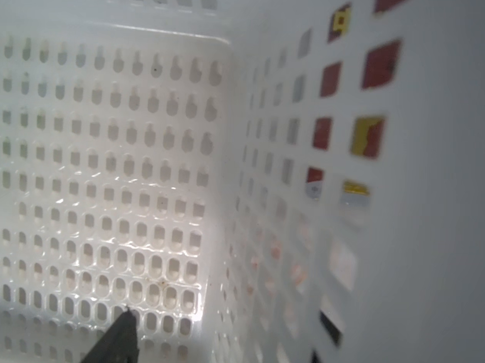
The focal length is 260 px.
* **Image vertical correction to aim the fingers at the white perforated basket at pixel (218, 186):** up
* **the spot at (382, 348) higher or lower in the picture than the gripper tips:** lower
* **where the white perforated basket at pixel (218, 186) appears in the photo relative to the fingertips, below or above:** above
